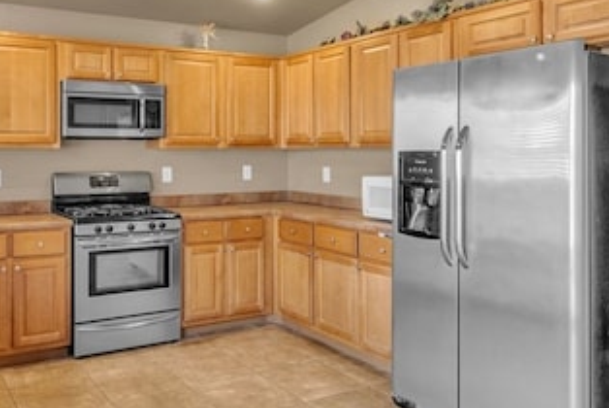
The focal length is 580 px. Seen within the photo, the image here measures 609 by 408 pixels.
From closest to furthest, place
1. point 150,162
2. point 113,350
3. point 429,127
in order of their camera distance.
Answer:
1. point 429,127
2. point 113,350
3. point 150,162

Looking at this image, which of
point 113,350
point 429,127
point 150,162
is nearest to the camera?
point 429,127

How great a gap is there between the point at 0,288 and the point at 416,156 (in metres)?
2.56

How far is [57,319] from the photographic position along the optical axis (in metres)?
3.61

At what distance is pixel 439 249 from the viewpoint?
10.1 ft

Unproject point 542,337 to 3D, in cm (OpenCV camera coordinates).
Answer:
(95, 53, 274)

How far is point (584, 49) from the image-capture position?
2587 mm

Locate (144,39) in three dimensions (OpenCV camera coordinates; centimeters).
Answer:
(-129, -132, 440)

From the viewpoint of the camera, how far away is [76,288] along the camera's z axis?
365cm

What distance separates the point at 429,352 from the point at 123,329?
1949 mm

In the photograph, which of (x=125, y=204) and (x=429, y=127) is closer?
(x=429, y=127)

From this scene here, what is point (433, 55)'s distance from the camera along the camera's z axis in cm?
372

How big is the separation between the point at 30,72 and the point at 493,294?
10.0 ft

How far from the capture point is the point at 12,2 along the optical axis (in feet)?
12.2

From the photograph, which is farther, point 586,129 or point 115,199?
point 115,199

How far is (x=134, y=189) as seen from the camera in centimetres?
441

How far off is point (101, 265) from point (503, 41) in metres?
2.78

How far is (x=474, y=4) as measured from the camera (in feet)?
11.9

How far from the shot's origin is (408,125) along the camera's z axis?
320 cm

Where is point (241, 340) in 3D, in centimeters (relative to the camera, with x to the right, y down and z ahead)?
(-48, 97, 428)

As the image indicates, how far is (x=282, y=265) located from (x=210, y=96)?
143 centimetres

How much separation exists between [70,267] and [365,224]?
194cm

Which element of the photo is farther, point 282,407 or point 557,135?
point 282,407
